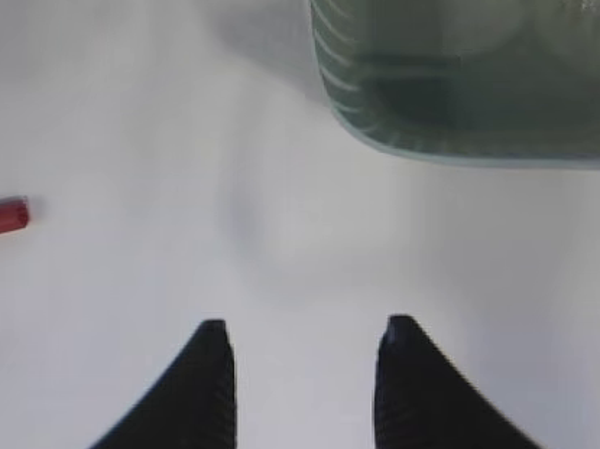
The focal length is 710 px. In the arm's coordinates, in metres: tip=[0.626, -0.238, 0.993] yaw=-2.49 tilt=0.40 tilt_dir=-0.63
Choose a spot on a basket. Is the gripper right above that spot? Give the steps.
Basket: at (535, 13)
Spot straight below the gripper: (346, 228)
Gap right in the image ~ 0.082 m
Gap up in the image ~ 0.093 m
Image right, in the arm's axes = (cos(yaw), sin(yaw)) = (cos(-2.49), sin(-2.49)) = (-0.795, -0.606)
Image up, in the arm's axes = (-sin(yaw), cos(yaw)) = (0.606, -0.795)
Move = gap right * image right + gap up * image up = 0.082 * (-0.795, -0.606) + 0.093 * (0.606, -0.795) = (-0.009, -0.124) m
New position = tip + move = (0.626, -0.238) + (-0.009, -0.124) = (0.617, -0.362) m
Distance to move = sqrt((-0.009)**2 + (-0.124)**2) = 0.124 m
Lined up (within 0.02 m)? 0.124 >= 0.02, so no
